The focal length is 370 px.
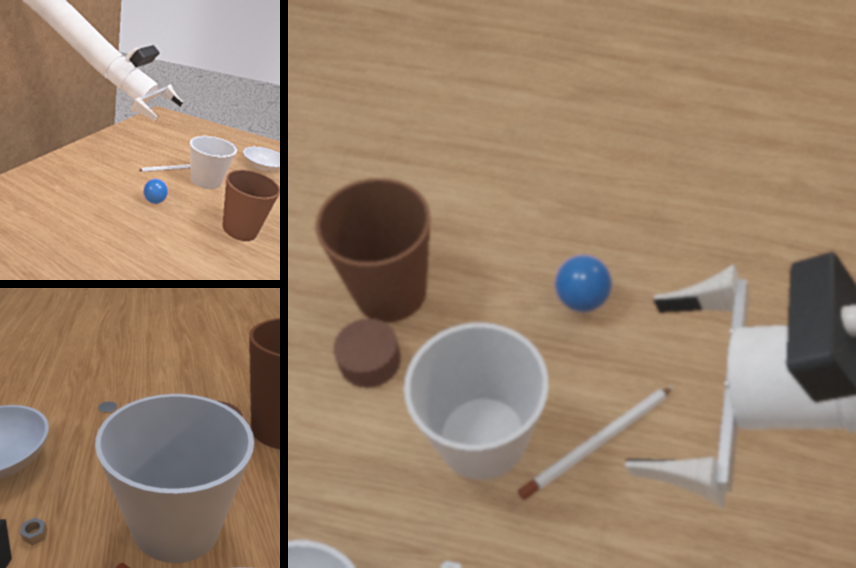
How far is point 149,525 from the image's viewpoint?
210mm

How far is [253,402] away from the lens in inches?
12.48

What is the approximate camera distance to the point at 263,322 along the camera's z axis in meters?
0.314

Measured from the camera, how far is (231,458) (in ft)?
0.774

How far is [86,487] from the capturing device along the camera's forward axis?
30.2cm

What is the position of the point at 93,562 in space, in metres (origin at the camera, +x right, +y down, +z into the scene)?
(-0.031, 0.090, 0.245)

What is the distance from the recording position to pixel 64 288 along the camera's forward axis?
74.0 centimetres

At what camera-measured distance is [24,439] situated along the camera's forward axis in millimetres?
350

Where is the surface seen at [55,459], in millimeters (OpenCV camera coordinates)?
(-75, 28, 332)

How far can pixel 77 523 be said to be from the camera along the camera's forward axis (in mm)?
273

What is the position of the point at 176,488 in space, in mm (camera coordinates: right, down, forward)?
(29, 46, 284)

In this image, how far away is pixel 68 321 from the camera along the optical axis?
23.64 inches
